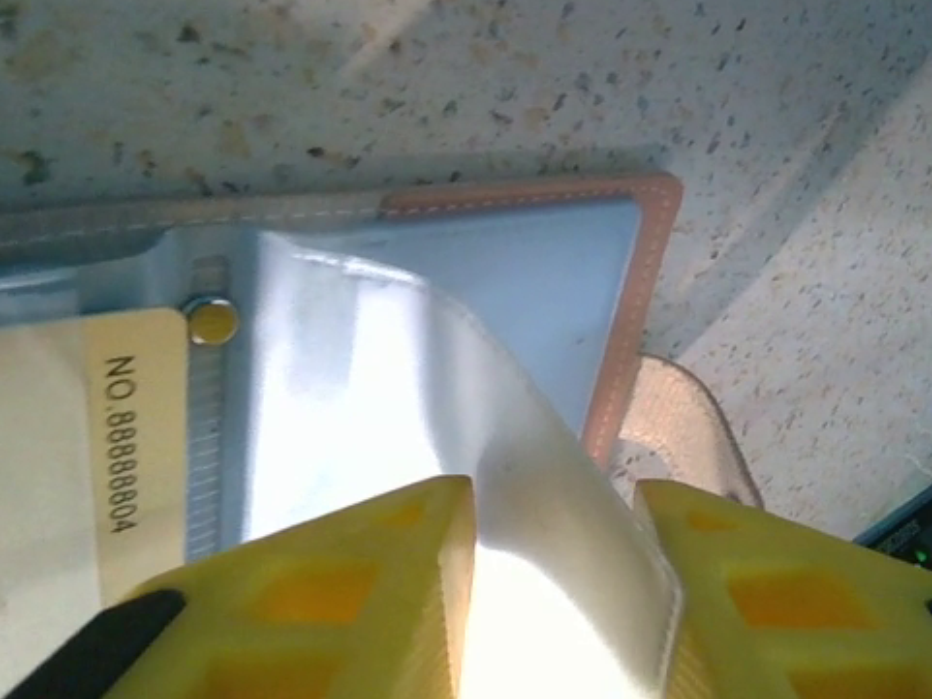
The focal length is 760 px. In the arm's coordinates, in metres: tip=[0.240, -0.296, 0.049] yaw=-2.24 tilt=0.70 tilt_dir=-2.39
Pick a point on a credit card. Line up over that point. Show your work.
Credit card: pixel (39, 455)
Spot straight below the gripper: (552, 517)
Offset right in the picture ≈ -0.046 m
Offset up in the picture ≈ 0.020 m
Picture right, in the arm's axes = (cos(yaw), sin(yaw)) = (cos(-2.24), sin(-2.24)) = (-0.620, -0.784)
Picture up, in the arm's axes = (-sin(yaw), cos(yaw)) = (0.784, -0.620)
Move = offset right * picture right + offset up * picture up = -0.046 * (-0.620, -0.784) + 0.020 * (0.784, -0.620) = (0.044, 0.024) m
Target = tip + move = (0.240, -0.296) + (0.044, 0.024) = (0.284, -0.272) m
Distance to move = sqrt(0.044^2 + 0.024^2) = 0.050 m
Lined up before moving (within 0.02 m)? 0.050 >= 0.02, so no
